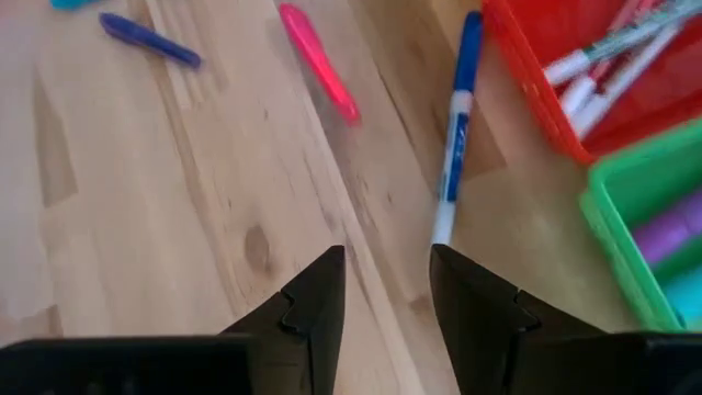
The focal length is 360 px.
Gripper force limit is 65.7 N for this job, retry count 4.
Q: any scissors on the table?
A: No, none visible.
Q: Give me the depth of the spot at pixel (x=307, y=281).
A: 0.079 m or so.
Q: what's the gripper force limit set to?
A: The gripper force limit is 65.7 N.
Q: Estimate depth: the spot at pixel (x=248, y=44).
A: I'd estimate 0.233 m.
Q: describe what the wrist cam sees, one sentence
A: A black two-finger gripper is over a wooden surface with loose markers on it and red and green containers at the right.
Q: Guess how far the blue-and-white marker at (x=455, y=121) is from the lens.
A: It's 0.191 m away.
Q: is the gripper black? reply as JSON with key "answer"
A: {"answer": "yes"}
